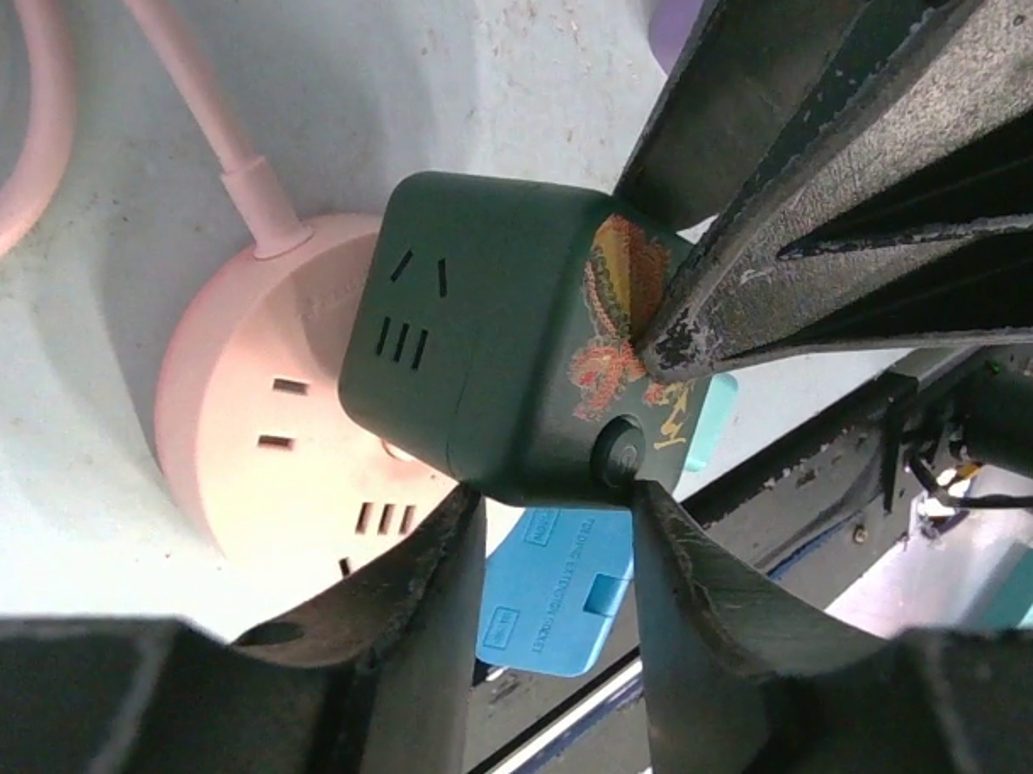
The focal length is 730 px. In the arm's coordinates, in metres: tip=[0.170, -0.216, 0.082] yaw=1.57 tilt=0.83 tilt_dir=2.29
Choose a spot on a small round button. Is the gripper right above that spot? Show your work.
Small round button: pixel (617, 455)
Where the gripper would land: (557, 495)
Offset right in the image ≈ 0.003 m
Offset up in the image ≈ 0.013 m
Image right, in the arm's axes = (cos(yaw), sin(yaw)) = (cos(1.57), sin(1.57)) = (0.001, 1.000)
Image up, in the arm's axes = (-sin(yaw), cos(yaw)) = (-1.000, 0.001)
Move = offset right * image right + offset up * image up = 0.003 * (0.001, 1.000) + 0.013 * (-1.000, 0.001) = (-0.013, 0.003) m
New position = tip + move = (0.170, -0.216) + (-0.013, 0.003) = (0.157, -0.213) m
Distance to move = sqrt((-0.013)^2 + 0.003^2) = 0.013 m
Lined up (within 0.02 m)? 0.013 < 0.02, so yes
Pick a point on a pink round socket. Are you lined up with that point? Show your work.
Pink round socket: pixel (250, 443)
Where the gripper would land: (557, 495)
Offset right in the image ≈ -0.045 m
Offset up in the image ≈ 0.007 m
Image right, in the arm's axes = (cos(yaw), sin(yaw)) = (cos(1.57), sin(1.57)) = (0.001, 1.000)
Image up, in the arm's axes = (-sin(yaw), cos(yaw)) = (-1.000, 0.001)
Move = offset right * image right + offset up * image up = -0.045 * (0.001, 1.000) + 0.007 * (-1.000, 0.001) = (-0.007, -0.045) m
New position = tip + move = (0.170, -0.216) + (-0.007, -0.045) = (0.163, -0.261) m
Distance to move = sqrt((-0.007)^2 + (-0.045)^2) = 0.046 m
Lined up (within 0.02 m)? 0.046 >= 0.02, so no
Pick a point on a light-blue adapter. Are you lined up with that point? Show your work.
Light-blue adapter: pixel (549, 577)
Where the gripper would land: (557, 495)
Offset right in the image ≈ 0.043 m
Offset up in the image ≈ -0.071 m
Image right, in the arm's axes = (cos(yaw), sin(yaw)) = (cos(1.57), sin(1.57)) = (0.001, 1.000)
Image up, in the arm's axes = (-sin(yaw), cos(yaw)) = (-1.000, 0.001)
Move = offset right * image right + offset up * image up = 0.043 * (0.001, 1.000) + (-0.071) * (-1.000, 0.001) = (0.071, 0.043) m
New position = tip + move = (0.170, -0.216) + (0.071, 0.043) = (0.241, -0.173) m
Distance to move = sqrt(0.071^2 + 0.043^2) = 0.083 m
Lined up (within 0.02 m)? 0.083 >= 0.02, so no
